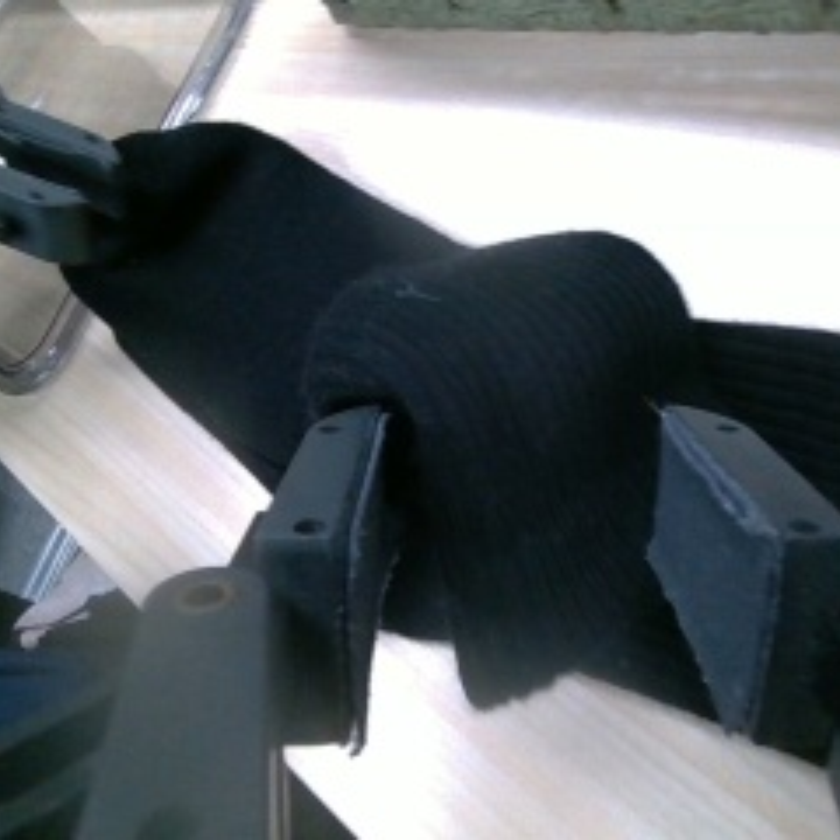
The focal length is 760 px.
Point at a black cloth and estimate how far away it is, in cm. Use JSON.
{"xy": [292, 306], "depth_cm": 21.5}
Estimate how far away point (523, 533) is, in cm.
10.8
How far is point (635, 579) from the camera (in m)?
0.120
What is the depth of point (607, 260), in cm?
12.8
